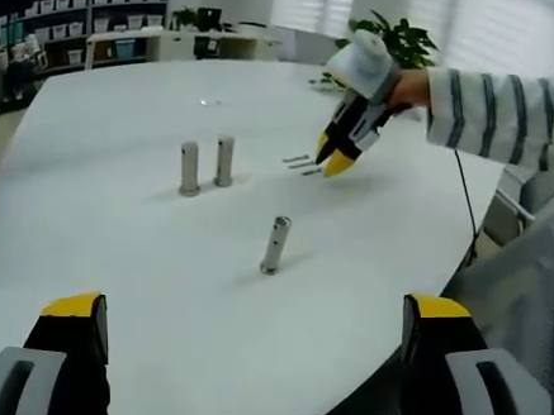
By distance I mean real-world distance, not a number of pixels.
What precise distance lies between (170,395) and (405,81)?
0.401 m

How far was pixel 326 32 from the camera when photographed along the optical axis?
2.842 metres

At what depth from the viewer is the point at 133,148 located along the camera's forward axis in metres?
0.375

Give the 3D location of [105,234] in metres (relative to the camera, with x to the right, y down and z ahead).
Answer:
(-0.177, 0.032, 0.239)

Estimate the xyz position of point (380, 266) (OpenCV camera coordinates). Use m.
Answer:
(0.119, 0.068, 0.287)

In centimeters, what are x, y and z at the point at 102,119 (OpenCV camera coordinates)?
(-34.9, -17.2, 43.5)

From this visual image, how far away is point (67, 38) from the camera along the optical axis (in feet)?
9.447

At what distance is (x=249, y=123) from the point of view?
0.523 m

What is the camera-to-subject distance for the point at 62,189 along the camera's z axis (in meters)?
0.269

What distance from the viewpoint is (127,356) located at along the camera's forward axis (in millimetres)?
158

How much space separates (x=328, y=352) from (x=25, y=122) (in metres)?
0.691

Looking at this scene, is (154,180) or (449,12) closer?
(154,180)

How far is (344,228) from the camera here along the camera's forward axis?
0.326 meters

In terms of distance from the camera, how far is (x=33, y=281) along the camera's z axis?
168 millimetres

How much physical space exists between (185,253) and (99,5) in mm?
5229

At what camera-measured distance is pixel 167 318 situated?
194 mm

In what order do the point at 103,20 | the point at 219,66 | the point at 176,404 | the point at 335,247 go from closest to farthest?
the point at 176,404
the point at 335,247
the point at 219,66
the point at 103,20

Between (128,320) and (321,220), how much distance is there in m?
0.241

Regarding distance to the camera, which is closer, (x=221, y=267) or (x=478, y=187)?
(x=221, y=267)

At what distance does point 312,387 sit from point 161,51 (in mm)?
3036

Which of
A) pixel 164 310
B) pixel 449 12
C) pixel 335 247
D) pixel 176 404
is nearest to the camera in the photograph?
pixel 176 404

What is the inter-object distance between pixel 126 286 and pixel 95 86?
2.268ft

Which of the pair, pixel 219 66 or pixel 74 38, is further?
pixel 74 38
